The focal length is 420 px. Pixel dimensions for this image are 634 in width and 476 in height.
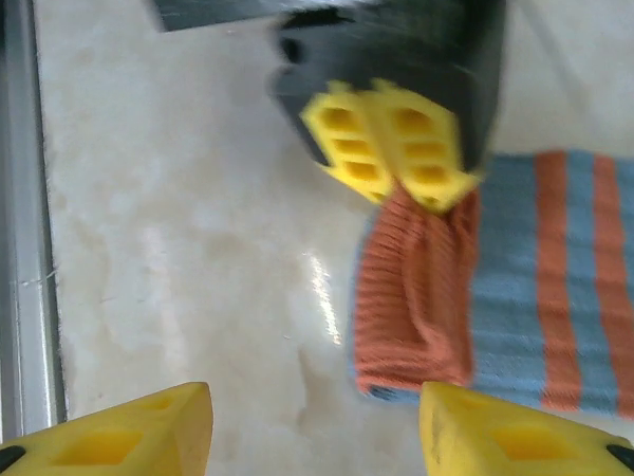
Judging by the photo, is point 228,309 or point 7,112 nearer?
point 228,309

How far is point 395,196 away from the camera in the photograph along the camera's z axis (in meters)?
0.13

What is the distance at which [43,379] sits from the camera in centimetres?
14.4

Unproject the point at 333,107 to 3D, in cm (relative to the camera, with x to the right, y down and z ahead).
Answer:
(0.4, -3.2, 10.4)

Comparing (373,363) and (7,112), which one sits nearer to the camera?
(373,363)

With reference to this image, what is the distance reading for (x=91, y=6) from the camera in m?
0.20

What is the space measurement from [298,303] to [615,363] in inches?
4.20

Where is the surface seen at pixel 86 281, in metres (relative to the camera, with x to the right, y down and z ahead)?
(-0.088, 0.017, 0.155)

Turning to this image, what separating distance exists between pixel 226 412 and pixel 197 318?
3.4 centimetres

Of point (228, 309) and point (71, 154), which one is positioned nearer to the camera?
point (228, 309)

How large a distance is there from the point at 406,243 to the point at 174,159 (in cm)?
10.0

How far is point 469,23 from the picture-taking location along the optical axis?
0.276 ft

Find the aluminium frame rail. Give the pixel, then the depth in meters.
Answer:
(12, 200), 0.167 meters

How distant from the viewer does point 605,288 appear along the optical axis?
0.14m

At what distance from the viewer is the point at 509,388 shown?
133 mm

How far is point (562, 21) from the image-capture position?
7.39 inches

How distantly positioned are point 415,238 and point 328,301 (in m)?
0.04

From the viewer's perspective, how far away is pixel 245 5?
0.09m
